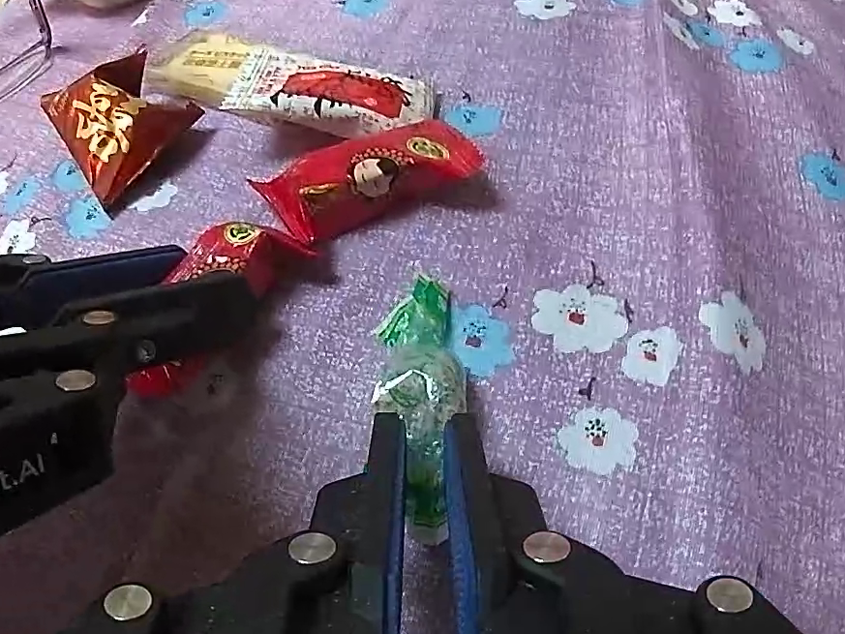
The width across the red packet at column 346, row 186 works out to 25 mm.
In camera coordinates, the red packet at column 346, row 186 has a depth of 174 mm.
